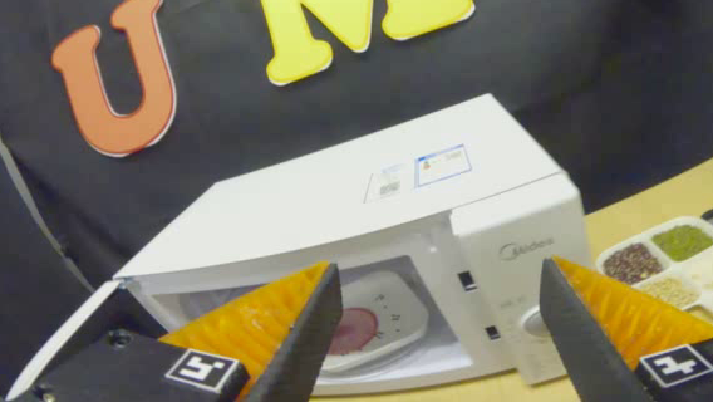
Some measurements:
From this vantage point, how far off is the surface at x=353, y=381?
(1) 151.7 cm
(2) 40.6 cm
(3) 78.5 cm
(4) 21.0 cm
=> 2
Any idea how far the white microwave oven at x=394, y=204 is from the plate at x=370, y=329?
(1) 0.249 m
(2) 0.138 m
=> 1
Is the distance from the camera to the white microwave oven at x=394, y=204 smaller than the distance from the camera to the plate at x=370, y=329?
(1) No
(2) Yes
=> 2
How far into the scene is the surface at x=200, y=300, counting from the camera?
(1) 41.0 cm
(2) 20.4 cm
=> 1
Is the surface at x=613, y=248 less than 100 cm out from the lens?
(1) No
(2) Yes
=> 2
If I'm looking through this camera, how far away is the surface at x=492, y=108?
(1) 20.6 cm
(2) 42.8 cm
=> 2
